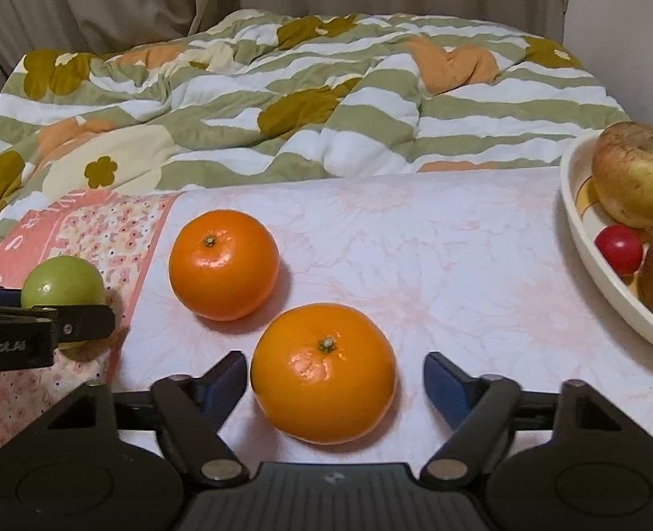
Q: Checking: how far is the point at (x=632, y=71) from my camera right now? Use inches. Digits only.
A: 26
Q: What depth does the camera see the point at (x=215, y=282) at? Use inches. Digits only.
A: 7
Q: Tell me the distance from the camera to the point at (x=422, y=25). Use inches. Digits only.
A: 36
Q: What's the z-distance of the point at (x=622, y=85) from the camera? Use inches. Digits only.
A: 28
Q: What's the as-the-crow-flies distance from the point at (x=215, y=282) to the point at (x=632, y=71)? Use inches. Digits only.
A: 43
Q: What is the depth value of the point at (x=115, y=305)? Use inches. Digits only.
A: 8
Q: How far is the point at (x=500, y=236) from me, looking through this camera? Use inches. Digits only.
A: 8
